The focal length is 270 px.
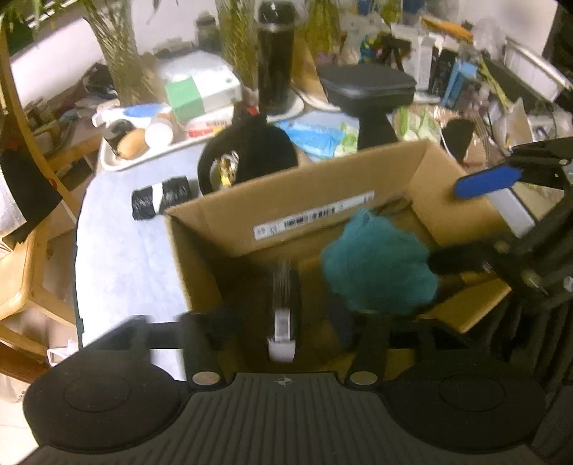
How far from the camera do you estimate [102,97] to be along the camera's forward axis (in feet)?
1.874

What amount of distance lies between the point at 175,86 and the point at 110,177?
211mm

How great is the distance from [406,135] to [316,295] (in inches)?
14.55

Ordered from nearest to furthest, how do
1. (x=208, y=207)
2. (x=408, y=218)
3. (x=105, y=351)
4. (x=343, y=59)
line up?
(x=105, y=351), (x=208, y=207), (x=408, y=218), (x=343, y=59)

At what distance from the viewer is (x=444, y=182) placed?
8.96 inches

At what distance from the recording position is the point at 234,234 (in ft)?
0.722

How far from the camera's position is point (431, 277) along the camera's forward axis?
0.215 m

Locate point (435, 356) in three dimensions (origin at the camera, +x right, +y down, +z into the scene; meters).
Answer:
(0.044, 0.035, 0.062)

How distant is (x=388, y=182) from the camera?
0.254 m

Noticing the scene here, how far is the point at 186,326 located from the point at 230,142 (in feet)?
0.957

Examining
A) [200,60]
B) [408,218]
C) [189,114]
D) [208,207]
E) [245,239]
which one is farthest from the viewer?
[200,60]

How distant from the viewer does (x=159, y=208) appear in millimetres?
357

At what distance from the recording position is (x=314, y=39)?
520 mm

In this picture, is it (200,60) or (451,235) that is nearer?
(451,235)

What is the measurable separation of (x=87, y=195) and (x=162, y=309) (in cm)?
30.0

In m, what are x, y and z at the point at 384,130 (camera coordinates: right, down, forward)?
(0.179, -0.189, 0.420)

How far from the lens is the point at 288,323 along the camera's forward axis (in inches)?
4.49

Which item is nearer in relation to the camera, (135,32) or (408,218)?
(408,218)

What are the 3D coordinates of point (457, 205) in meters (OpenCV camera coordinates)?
(0.172, -0.031, 0.221)

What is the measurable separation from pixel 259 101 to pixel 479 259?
476 mm

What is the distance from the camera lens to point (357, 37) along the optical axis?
0.545m

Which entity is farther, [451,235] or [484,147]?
[484,147]

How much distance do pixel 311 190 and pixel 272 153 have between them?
140 millimetres
